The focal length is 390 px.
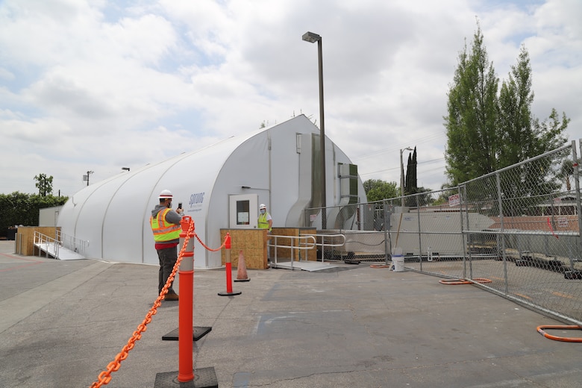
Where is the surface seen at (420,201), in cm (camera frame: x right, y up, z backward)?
(426, -23, -1269)

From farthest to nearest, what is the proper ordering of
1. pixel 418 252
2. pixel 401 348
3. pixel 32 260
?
1. pixel 32 260
2. pixel 418 252
3. pixel 401 348

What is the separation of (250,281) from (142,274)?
4122 millimetres

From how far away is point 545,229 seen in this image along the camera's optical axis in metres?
9.27

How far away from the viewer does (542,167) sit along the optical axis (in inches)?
259

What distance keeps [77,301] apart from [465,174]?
1785 cm

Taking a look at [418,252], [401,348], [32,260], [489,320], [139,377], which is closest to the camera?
[139,377]

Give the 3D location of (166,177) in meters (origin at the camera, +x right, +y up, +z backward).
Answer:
(-5.48, 0.74, -16.92)

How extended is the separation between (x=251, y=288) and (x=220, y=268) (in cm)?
468

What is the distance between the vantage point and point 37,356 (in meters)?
4.48

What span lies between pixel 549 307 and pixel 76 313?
800 cm

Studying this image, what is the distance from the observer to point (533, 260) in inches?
412

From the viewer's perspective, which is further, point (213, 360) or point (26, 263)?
point (26, 263)

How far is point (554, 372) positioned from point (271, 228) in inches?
414

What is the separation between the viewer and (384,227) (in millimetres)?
13406

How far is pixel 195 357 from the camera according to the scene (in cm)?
433

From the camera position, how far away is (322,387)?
139 inches

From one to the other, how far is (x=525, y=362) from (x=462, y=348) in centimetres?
64

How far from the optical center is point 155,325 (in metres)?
5.69

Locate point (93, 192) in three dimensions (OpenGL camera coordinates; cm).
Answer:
(-1308, 7, -2556)

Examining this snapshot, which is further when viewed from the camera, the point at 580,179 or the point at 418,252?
the point at 418,252

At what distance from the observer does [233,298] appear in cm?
757

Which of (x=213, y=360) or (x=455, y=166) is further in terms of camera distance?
(x=455, y=166)
